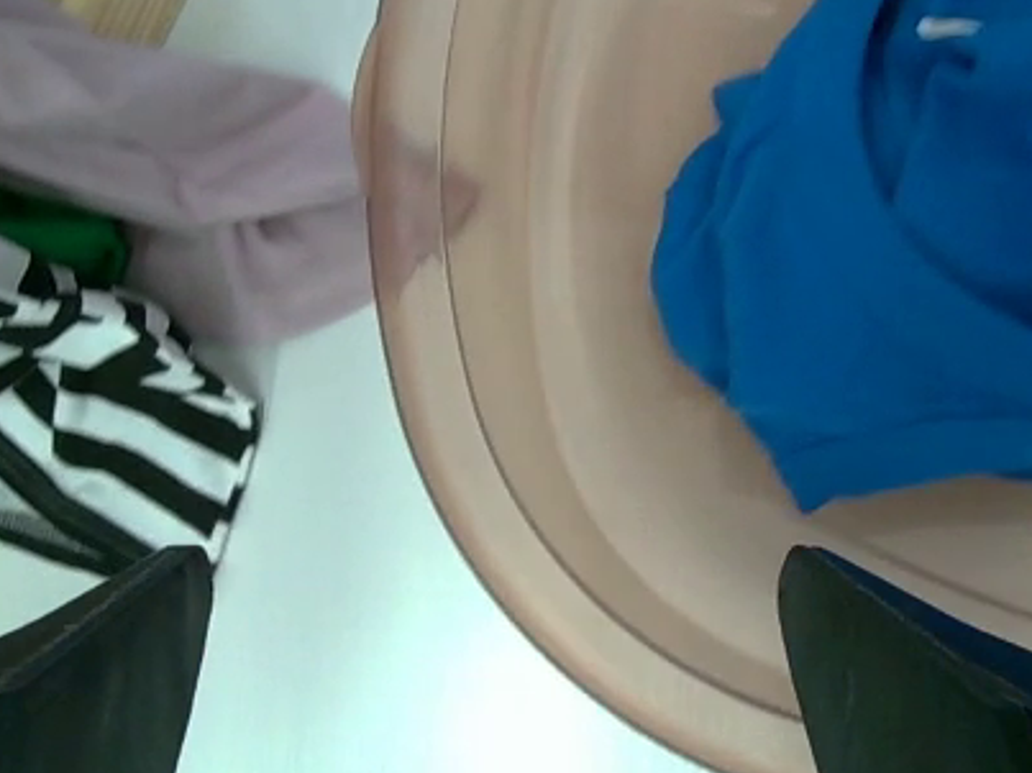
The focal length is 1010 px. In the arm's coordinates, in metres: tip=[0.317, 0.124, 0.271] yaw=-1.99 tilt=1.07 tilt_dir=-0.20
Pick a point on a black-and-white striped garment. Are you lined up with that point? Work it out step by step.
Black-and-white striped garment: pixel (37, 403)
Going straight down, the gripper lands at: (733, 584)
Offset right in the picture ≈ -0.335 m
Offset up in the picture ≈ 0.094 m
Picture right, in the arm's axes = (cos(yaw), sin(yaw)) = (cos(-1.99), sin(-1.99)) = (-0.407, -0.913)
Picture up, in the arm's axes = (-sin(yaw), cos(yaw)) = (0.913, -0.407)
Move = offset right × picture right + offset up × picture up = -0.335 × (-0.407, -0.913) + 0.094 × (0.913, -0.407) = (0.222, 0.268) m
Goal = tip + move = (0.317, 0.124) + (0.222, 0.268) = (0.539, 0.392) m
Distance to move = √(0.222² + 0.268²) = 0.348 m
Lined up (within 0.02 m)? 0.348 ≥ 0.02, so no
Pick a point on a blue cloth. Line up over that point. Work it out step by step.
Blue cloth: pixel (974, 229)
Going straight down, the gripper lands at: (733, 584)
Offset right in the picture ≈ 0.083 m
Offset up in the picture ≈ 0.105 m
Picture right, in the arm's axes = (cos(yaw), sin(yaw)) = (cos(-1.99), sin(-1.99)) = (-0.407, -0.913)
Picture up, in the arm's axes = (-sin(yaw), cos(yaw)) = (0.913, -0.407)
Move = offset right × picture right + offset up × picture up = 0.083 × (-0.407, -0.913) + 0.105 × (0.913, -0.407) = (0.062, -0.119) m
Goal = tip + move = (0.317, 0.124) + (0.062, -0.119) = (0.379, 0.005) m
Distance to move = √(0.062² + (-0.119)²) = 0.134 m
Lined up already (within 0.02 m)? 0.134 ≥ 0.02, so no
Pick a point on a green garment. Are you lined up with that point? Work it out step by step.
Green garment: pixel (75, 236)
Going straight down, the gripper lands at: (733, 584)
Offset right in the picture ≈ -0.282 m
Offset up in the picture ≈ 0.160 m
Picture right, in the arm's axes = (cos(yaw), sin(yaw)) = (cos(-1.99), sin(-1.99)) = (-0.407, -0.913)
Picture up, in the arm's axes = (-sin(yaw), cos(yaw)) = (0.913, -0.407)
Move = offset right × picture right + offset up × picture up = -0.282 × (-0.407, -0.913) + 0.160 × (0.913, -0.407) = (0.261, 0.192) m
Goal = tip + move = (0.317, 0.124) + (0.261, 0.192) = (0.578, 0.316) m
Distance to move = √(0.261² + 0.192²) = 0.324 m
Lined up (within 0.02 m)? 0.324 ≥ 0.02, so no
